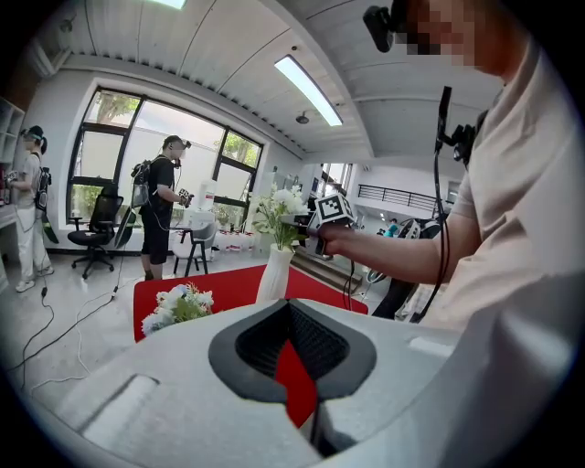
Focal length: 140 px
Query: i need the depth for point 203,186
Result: around 1.87 meters
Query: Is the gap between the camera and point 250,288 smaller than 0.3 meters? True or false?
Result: false
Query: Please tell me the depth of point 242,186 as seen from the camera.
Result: around 3.11 meters
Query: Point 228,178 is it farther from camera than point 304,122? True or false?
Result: true
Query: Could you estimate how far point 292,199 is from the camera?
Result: around 0.38 meters
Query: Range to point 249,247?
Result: around 2.93 meters
